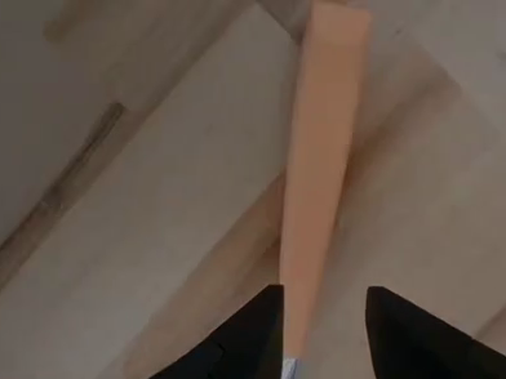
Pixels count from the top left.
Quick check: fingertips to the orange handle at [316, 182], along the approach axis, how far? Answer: The approach depth from the fingertips to the orange handle at [316, 182] is about 29 millimeters.
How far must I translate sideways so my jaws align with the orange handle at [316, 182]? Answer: Lining my fingers up with the orange handle at [316, 182] takes a sideways move of 3 millimeters to the left.
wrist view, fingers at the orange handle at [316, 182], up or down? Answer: Seen from the hand camera, aiming at the orange handle at [316, 182] calls for a shift up.
